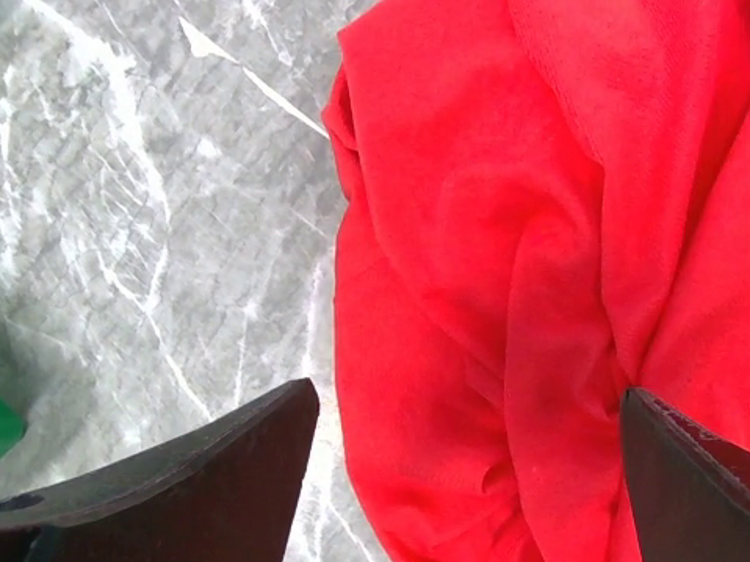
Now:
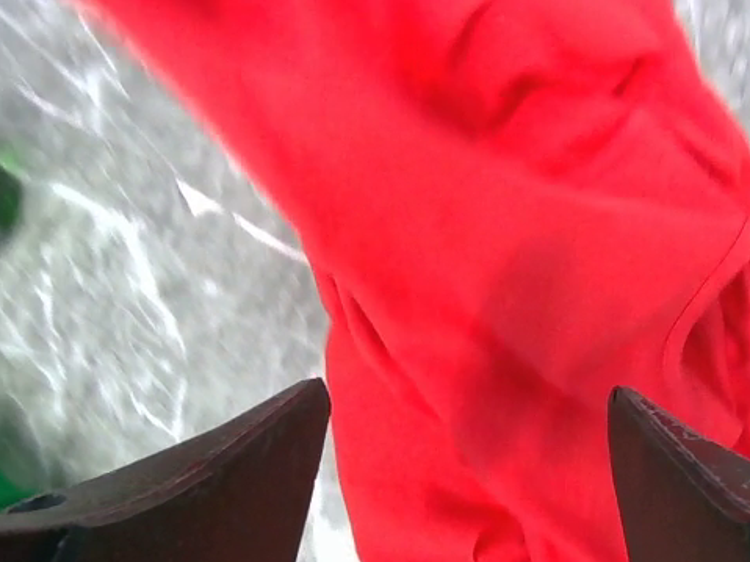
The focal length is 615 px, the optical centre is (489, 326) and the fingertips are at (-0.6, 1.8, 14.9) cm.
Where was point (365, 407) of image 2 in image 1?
[374, 305]
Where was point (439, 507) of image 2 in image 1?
[446, 428]
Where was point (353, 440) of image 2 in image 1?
[356, 339]
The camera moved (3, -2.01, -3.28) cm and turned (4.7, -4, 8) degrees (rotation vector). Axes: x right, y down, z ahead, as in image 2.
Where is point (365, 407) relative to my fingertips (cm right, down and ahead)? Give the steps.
Match in image 1: (374, 305)
Lens distortion: small
Without the rotation = (374, 305) rotated by (-4.7, 4, -8) degrees = (419, 368)
Shift in x = 419 - 365 = 54 px
Pixels from centre = 419 - 489 = -70 px
Depth = (focal length * move right - pixels from centre * move ahead) / shift = (615 * 3 - (-70) * (-3.28)) / 54 = (1845 - 229.6) / 54 = 1615.4 / 54 = 29.9 cm
Right of the camera = (x - centre x) * depth / focal length = (365 - 489) * 29.9 / 615 = -6.0 cm
Down from the camera = (y - centre y) * depth / focal length = (407 - 326) * 29.9 / 615 = 3.9 cm
From the fingertips = (right, down, depth) - fingertips = (-6.0, 3.9, 29.9) - (-0.6, 1.8, 14.9) = (-5.4, 2.1, 15.0) cm
Between the fingers? no
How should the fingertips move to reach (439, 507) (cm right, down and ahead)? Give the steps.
Match in image 1: (446, 428)
Lens distortion: small
Without the rotation = (446, 428) rotated by (-4.7, 4, -8) degrees = (507, 482)
Shift in x = 507 - 439 = 68 px
Pixels from centre = 507 - 489 = 18 px
Depth = (focal length * move right - pixels from centre * move ahead) / shift = (615 * 3 - 18 * (-3.28)) / 68 = (1845 - (-59.04)) / 68 = 1904.04 / 68 = 28.0 cm
Right of the camera = (x - centre x) * depth / focal length = (439 - 489) * 28.0 / 615 = -2.3 cm
Down from the camera = (y - centre y) * depth / focal length = (507 - 326) * 28.0 / 615 = 8.2 cm
From the fingertips = (right, down, depth) - fingertips = (-2.3, 8.2, 28.0) - (-0.6, 1.8, 14.9) = (-1.7, 6.4, 13.1) cm
Between the fingers? no
